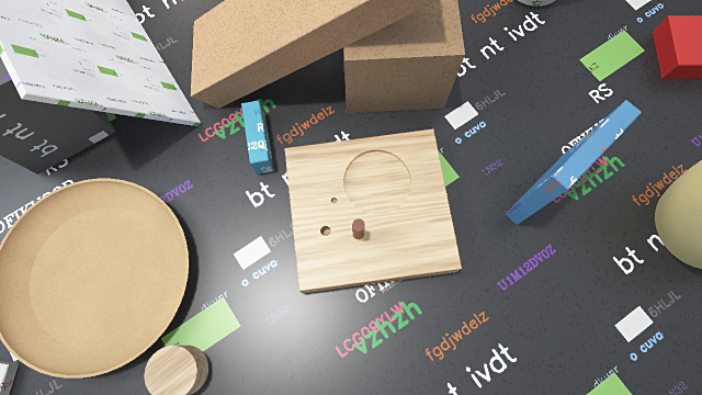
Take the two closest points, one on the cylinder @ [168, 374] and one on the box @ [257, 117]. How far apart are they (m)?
0.14 meters
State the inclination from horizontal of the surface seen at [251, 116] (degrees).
0 deg
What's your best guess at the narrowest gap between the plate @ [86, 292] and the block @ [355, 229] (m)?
0.08 meters
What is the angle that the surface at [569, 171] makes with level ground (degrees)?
0 deg
